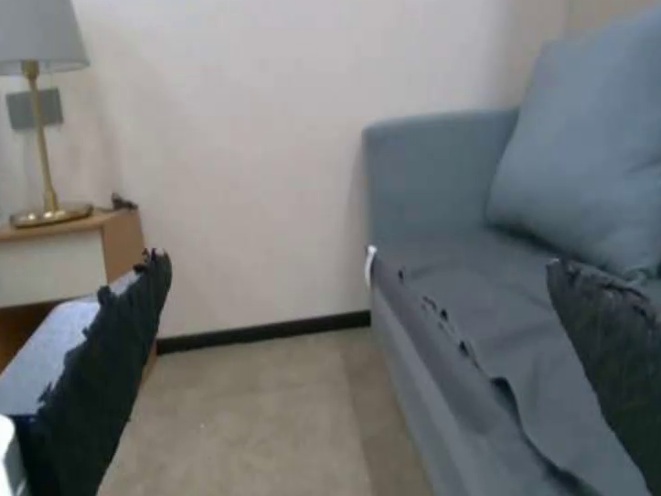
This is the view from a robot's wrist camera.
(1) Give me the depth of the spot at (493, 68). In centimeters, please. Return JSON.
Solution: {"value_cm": 163.3}
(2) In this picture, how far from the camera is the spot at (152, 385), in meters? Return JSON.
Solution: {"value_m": 1.449}
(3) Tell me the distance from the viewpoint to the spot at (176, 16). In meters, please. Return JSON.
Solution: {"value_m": 1.527}
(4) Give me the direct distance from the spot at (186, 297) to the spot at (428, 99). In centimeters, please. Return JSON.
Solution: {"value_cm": 104.8}
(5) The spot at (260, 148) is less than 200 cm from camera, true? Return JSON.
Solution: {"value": true}
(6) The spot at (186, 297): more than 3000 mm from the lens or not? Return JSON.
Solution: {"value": false}
